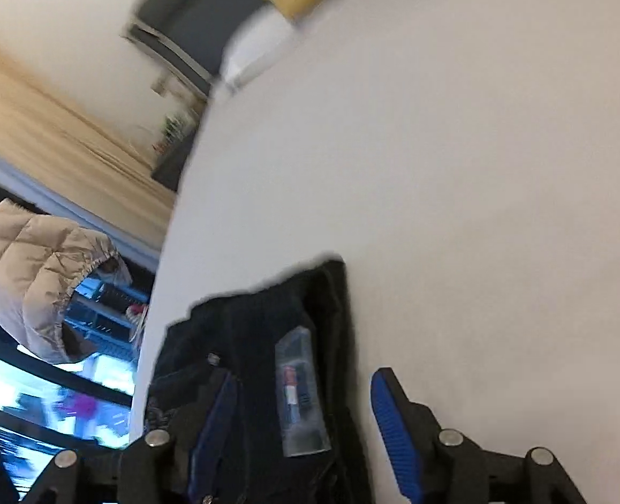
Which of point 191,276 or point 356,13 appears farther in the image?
point 356,13

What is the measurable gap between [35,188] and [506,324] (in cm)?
173.5

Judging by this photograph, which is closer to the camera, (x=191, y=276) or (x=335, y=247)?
(x=335, y=247)

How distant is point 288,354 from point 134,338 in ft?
3.97

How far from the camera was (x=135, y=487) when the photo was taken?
0.05 metres

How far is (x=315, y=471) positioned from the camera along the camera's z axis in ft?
0.46

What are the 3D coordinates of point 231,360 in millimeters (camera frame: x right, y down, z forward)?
(-61, 82, 239)

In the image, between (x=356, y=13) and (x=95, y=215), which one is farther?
(x=95, y=215)

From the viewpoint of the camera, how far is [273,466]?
0.16 m

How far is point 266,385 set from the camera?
199mm

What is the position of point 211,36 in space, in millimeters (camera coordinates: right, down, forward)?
(-466, -1081, 1328)

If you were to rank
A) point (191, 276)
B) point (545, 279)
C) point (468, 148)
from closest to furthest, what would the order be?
point (545, 279), point (468, 148), point (191, 276)

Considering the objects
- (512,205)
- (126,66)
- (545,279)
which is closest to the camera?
(545,279)

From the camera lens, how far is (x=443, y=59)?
339mm

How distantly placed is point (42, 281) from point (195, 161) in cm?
65.4

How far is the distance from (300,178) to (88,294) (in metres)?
1.23

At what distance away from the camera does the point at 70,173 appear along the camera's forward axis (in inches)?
50.47

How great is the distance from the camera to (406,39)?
0.43 meters

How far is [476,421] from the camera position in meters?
0.14

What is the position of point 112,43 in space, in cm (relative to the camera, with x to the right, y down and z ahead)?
(-108.6, -122.9, 134.2)

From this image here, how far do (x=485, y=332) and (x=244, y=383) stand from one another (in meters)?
0.17

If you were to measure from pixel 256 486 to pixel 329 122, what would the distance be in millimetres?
429

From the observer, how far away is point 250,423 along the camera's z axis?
19.8 centimetres
